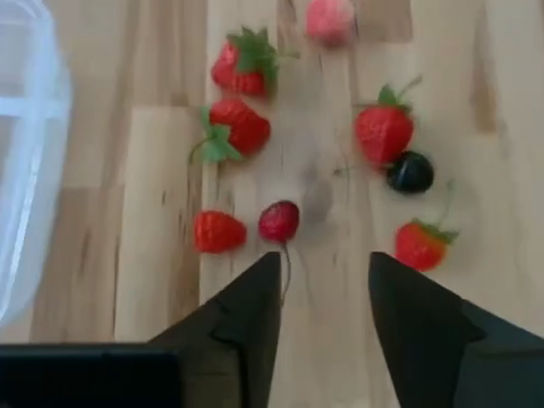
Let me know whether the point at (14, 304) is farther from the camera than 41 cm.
No.
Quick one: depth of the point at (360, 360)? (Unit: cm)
Roughly 18.9 cm from the viewpoint.
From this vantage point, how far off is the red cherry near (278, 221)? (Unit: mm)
Estimated at 197 mm.
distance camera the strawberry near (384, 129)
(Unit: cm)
The depth is 19.1 cm.
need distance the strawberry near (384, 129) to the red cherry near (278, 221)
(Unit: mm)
That's roughly 75 mm.
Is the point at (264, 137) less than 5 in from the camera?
No.
